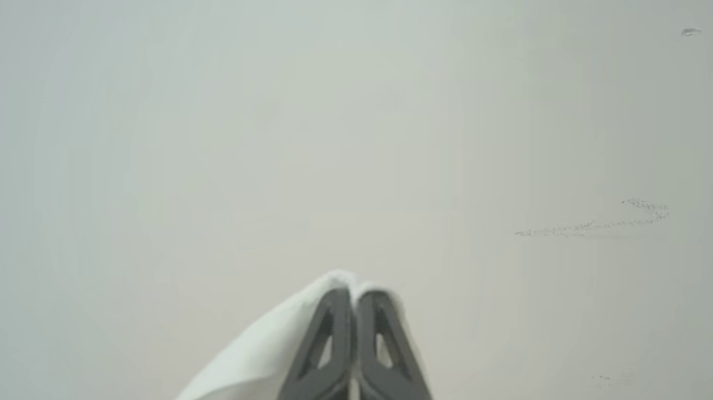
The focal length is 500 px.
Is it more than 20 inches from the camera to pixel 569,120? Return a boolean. false
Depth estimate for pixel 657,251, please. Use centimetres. 30.8 centimetres
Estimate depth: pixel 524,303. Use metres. 0.331 metres
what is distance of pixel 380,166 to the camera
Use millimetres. 337 millimetres
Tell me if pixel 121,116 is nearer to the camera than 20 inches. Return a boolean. true
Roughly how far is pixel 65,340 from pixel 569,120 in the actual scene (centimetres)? 37.3 centimetres
